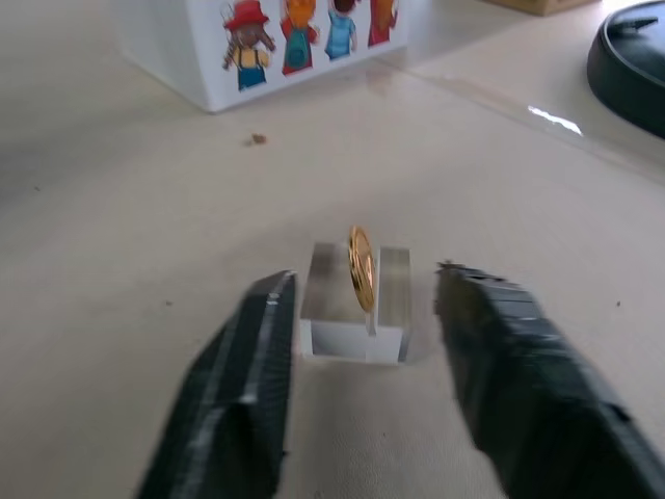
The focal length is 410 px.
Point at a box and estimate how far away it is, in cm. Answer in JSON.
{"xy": [222, 52], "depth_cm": 19.6}
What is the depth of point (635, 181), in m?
0.17
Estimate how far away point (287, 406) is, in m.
0.08
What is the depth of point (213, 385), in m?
0.06
